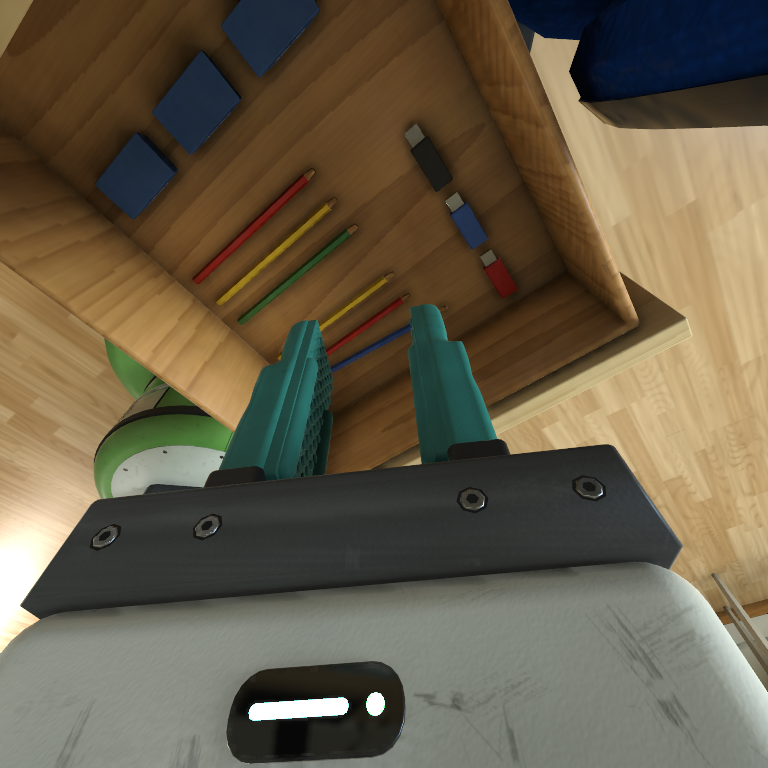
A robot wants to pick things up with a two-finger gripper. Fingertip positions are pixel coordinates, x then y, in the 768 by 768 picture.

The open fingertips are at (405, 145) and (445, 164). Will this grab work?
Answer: No

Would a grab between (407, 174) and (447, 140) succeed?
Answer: Yes

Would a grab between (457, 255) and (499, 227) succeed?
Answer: Yes

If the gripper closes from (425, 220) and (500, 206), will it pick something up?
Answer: No

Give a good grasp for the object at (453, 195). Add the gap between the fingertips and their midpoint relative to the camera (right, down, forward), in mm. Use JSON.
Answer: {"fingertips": [[445, 233], [484, 205]], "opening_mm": 40, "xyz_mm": [74, -150, 352]}

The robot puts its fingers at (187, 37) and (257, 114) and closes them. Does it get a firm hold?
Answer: Yes

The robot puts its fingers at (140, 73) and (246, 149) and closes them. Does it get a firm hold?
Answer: Yes

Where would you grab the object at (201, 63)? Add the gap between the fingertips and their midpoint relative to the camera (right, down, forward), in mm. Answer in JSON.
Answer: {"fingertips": [[168, 67], [232, 140]], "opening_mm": 58, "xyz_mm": [-140, -215, 299]}

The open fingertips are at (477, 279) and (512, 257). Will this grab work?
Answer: Yes

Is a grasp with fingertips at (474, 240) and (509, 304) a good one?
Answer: No

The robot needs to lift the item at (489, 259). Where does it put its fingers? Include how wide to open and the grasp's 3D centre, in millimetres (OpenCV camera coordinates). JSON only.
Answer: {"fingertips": [[481, 281], [512, 262]], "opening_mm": 33, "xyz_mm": [111, -110, 382]}

